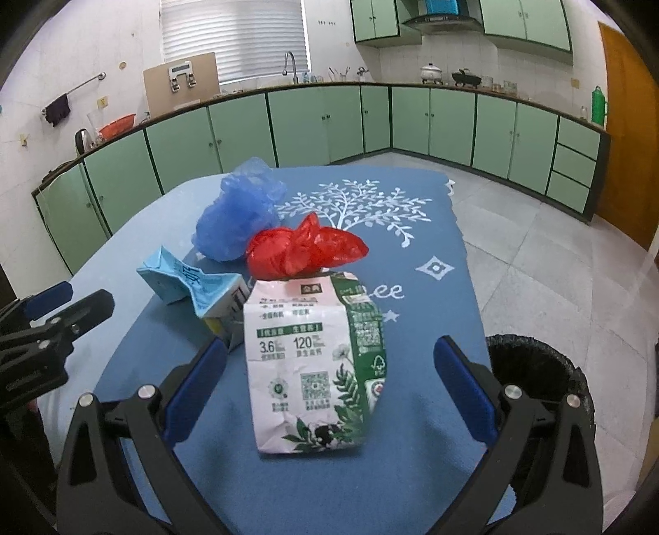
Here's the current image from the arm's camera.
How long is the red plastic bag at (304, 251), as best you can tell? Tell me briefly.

3.3 inches end to end.

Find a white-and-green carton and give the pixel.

(313, 371)

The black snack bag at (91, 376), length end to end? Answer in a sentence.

I don't see the black snack bag anywhere in the frame.

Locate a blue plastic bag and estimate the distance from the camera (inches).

(239, 214), 7.6 inches

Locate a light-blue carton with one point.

(193, 288)

